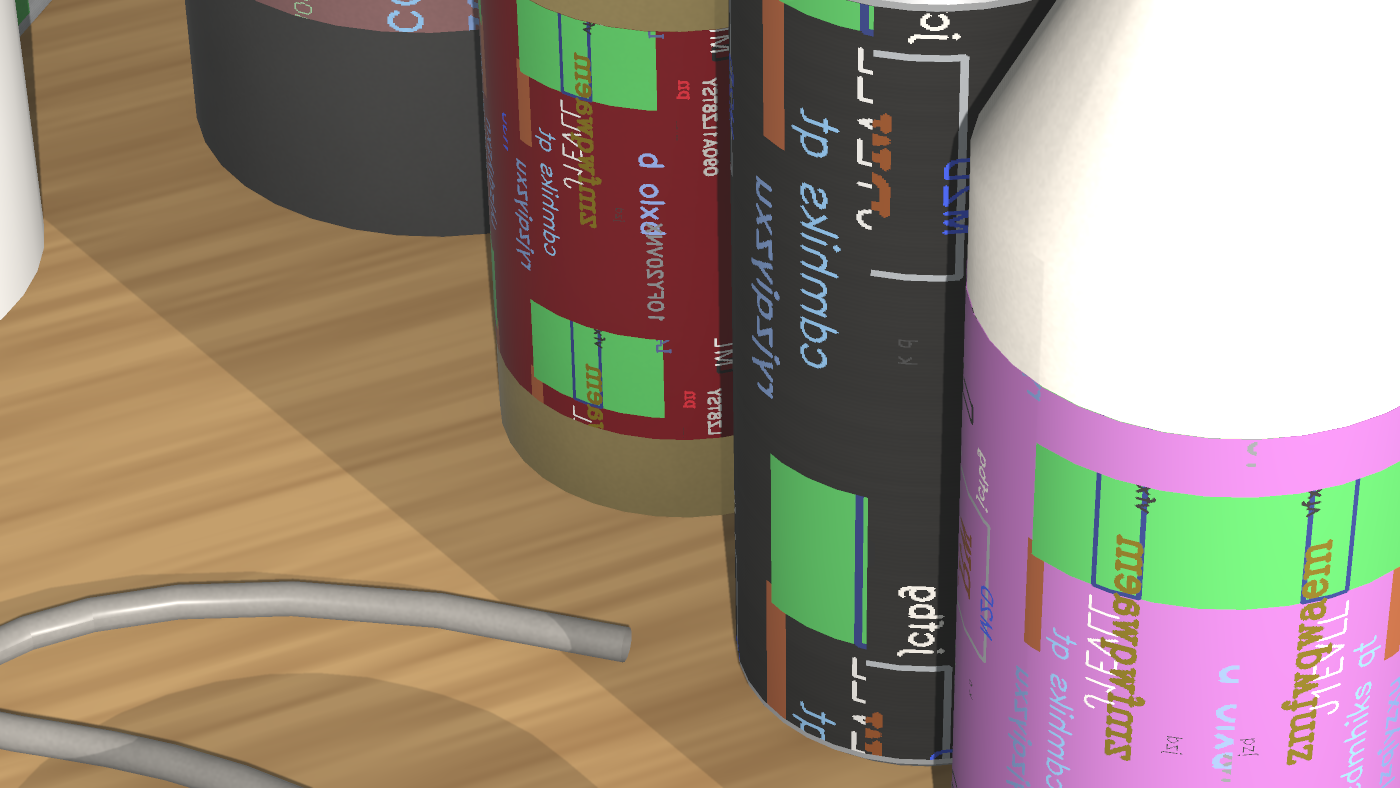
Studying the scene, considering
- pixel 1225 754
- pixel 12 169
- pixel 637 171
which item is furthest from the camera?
pixel 12 169

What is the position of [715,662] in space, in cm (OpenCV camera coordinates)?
(0.2, 3.9, 64.2)

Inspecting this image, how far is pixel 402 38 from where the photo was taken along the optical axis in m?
0.704

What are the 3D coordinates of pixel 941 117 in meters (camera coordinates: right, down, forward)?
(0.030, -0.035, 0.551)

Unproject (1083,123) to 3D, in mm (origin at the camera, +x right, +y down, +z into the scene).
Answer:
(44, -31, 503)

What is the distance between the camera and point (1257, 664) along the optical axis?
0.530 metres

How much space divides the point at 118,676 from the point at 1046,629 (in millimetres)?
164

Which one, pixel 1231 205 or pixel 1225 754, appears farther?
pixel 1225 754

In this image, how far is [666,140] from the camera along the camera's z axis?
62.6cm

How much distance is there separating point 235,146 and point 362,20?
0.148ft

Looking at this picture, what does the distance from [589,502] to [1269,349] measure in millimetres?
191

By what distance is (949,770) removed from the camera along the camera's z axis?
623 millimetres

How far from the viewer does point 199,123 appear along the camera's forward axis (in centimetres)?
75.3

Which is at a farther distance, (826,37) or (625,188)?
(625,188)

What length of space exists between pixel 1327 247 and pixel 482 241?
252 mm

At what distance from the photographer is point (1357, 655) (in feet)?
1.754

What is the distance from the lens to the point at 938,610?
1.972 ft

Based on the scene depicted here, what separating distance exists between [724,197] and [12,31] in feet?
0.435

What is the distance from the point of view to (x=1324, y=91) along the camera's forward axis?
0.494 m

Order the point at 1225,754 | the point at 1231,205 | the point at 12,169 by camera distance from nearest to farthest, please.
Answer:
the point at 1231,205
the point at 1225,754
the point at 12,169

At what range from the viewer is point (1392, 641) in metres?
0.538

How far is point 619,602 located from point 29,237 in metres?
0.128

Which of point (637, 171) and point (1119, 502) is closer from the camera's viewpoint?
point (1119, 502)
